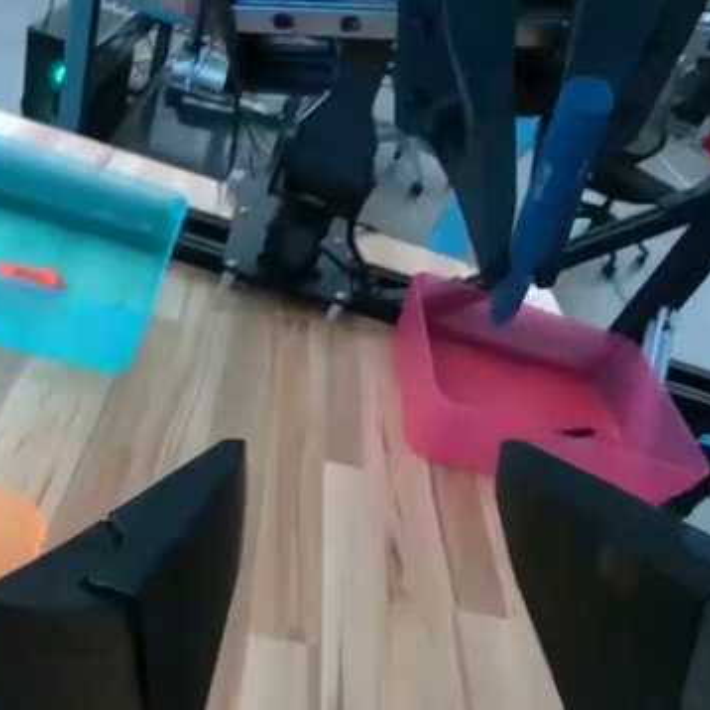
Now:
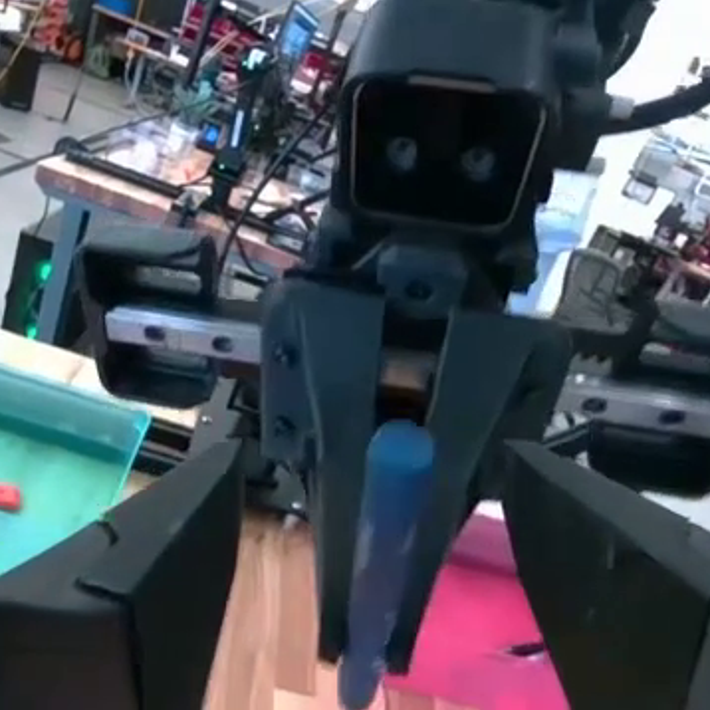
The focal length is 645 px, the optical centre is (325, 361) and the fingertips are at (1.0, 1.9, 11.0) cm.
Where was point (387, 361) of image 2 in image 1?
[518, 21]
